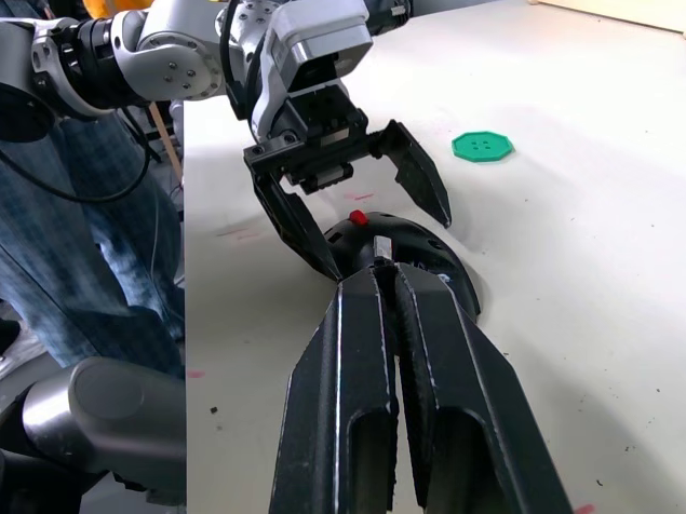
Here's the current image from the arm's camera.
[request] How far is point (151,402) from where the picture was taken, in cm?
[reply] 36.8 cm.
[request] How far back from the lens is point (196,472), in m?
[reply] 0.177 m.
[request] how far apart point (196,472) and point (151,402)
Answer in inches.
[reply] 8.7 in.
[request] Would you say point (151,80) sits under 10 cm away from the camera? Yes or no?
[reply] No.
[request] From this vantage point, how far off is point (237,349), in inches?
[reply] 8.8 in.
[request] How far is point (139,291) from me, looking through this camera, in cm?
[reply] 94.4 cm.
